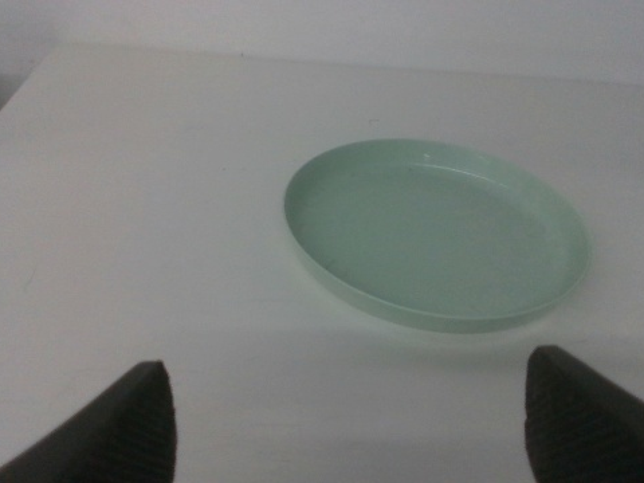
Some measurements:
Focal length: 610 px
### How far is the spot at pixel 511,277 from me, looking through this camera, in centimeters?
Around 34.9 centimeters.

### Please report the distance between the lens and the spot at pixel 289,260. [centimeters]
Around 35.4 centimeters.

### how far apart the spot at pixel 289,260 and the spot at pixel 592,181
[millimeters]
Around 250 millimeters.

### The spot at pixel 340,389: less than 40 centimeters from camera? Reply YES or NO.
YES.

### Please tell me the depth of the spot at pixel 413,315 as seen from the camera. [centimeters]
Around 30.4 centimeters.

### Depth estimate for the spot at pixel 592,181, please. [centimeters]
Around 45.3 centimeters.

